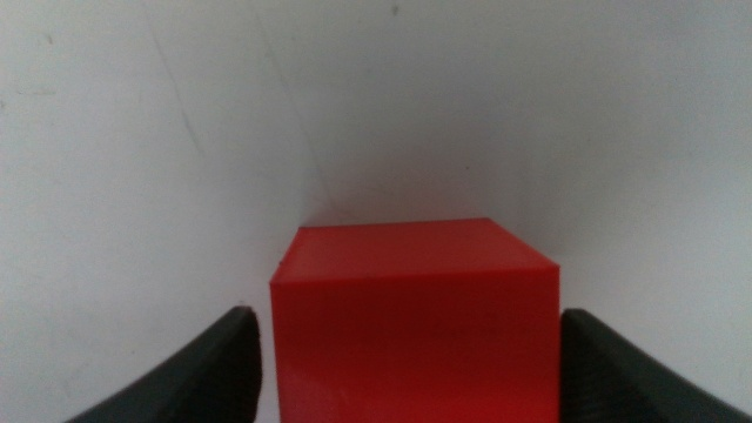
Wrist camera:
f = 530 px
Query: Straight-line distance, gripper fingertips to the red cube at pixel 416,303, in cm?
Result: 2.8 centimeters
